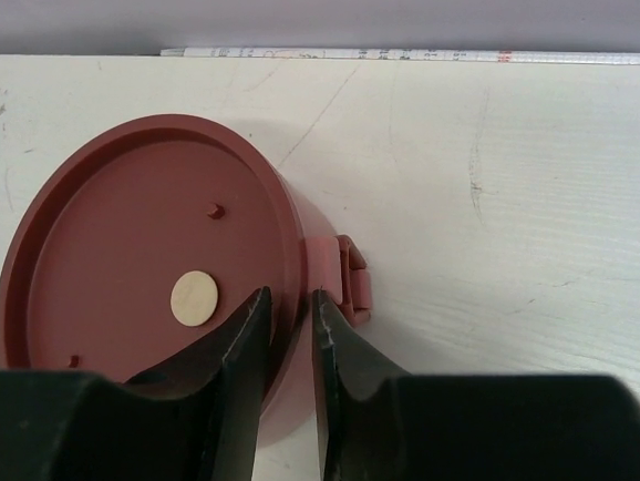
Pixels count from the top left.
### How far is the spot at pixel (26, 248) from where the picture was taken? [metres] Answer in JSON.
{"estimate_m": 0.189}

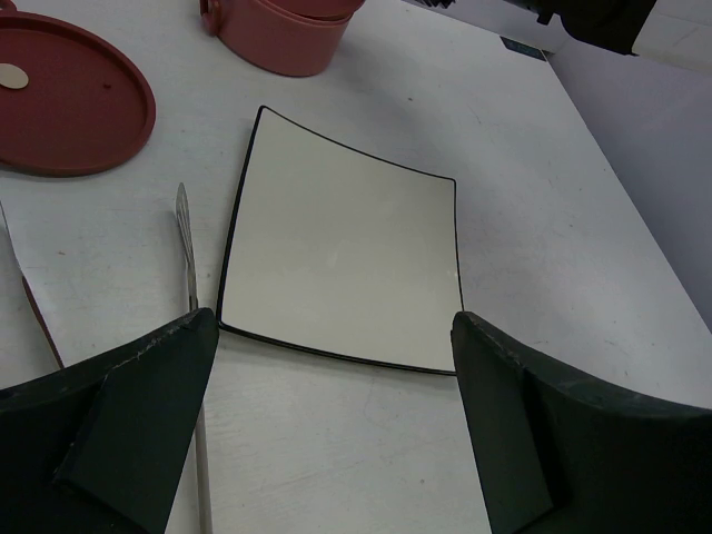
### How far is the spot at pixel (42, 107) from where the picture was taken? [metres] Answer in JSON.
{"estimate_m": 0.320}

